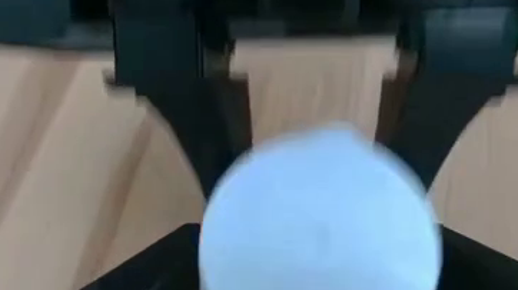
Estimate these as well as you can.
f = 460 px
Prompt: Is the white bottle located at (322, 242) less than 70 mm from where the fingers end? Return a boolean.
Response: True

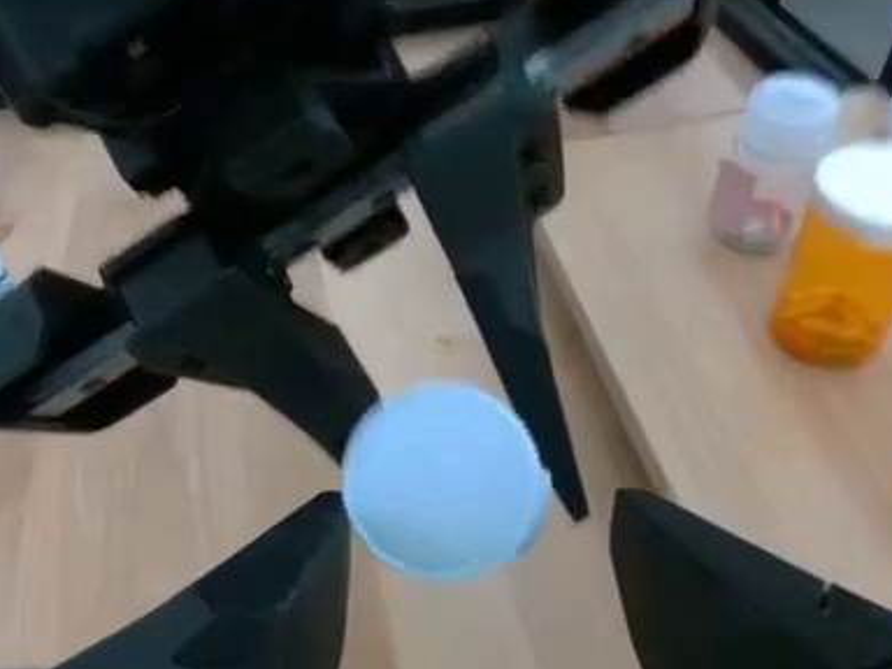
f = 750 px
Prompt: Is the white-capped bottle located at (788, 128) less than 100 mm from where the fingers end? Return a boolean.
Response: False

